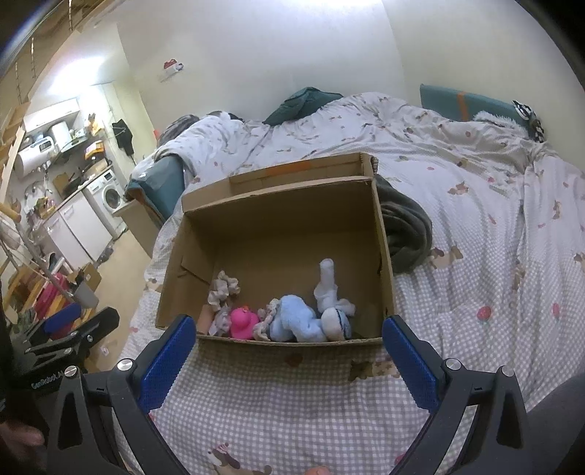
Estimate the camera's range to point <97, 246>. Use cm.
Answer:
193.6 cm
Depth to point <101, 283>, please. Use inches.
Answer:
62.3 in
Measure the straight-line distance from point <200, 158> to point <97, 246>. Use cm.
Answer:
225.2 cm
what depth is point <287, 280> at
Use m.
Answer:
0.333 m
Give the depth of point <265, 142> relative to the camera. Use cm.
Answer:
111.2 cm
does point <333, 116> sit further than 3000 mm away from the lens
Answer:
no
